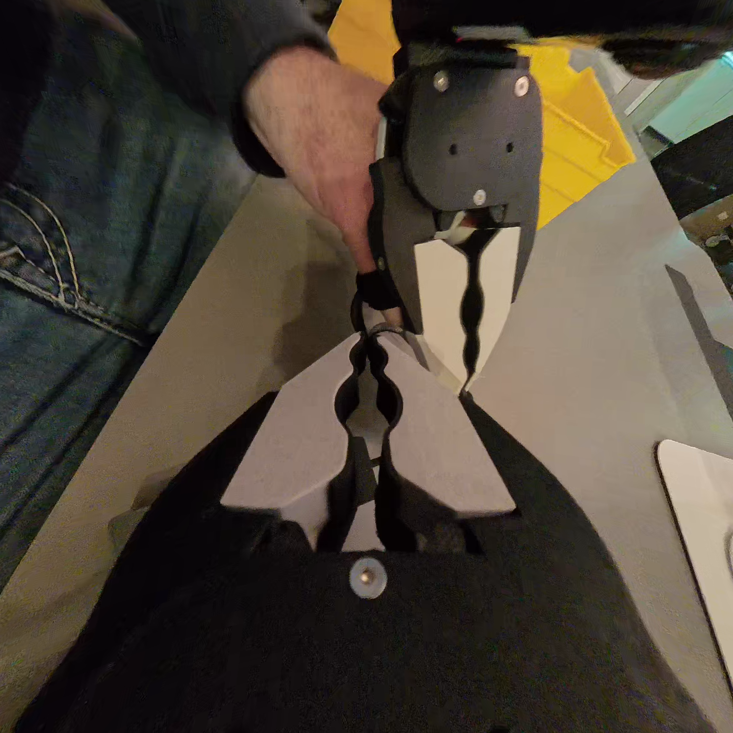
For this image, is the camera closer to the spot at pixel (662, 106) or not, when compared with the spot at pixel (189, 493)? no
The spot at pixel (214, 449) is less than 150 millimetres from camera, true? yes
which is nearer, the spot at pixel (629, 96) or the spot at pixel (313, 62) Looks like the spot at pixel (313, 62).
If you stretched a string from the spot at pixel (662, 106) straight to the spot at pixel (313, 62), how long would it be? Roughly 5594 millimetres in a straight line.
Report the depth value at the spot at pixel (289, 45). Roughly 139 millimetres from the viewpoint.
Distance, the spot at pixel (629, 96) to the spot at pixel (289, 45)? 5596 millimetres
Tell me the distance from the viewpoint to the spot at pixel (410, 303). About 138 millimetres from the camera.
